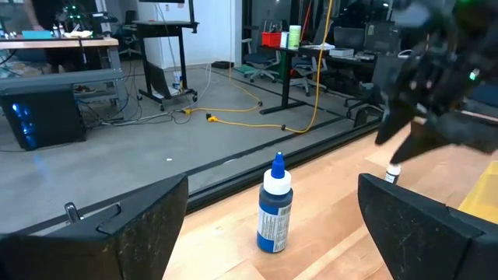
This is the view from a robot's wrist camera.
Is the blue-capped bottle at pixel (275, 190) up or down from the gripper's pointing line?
down
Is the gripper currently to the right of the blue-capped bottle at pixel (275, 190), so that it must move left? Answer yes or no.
no
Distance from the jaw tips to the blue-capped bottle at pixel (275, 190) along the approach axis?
11.7 centimeters
